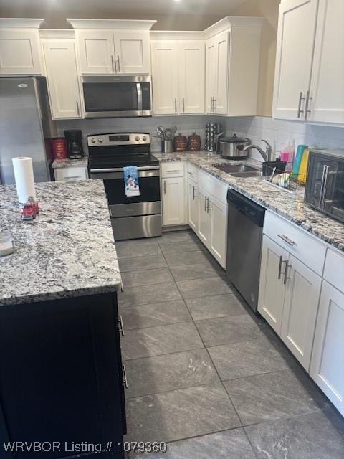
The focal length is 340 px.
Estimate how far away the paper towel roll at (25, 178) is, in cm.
196.3
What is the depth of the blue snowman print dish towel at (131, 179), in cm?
363.5
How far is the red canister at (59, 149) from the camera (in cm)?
391.6
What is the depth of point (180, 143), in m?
4.258
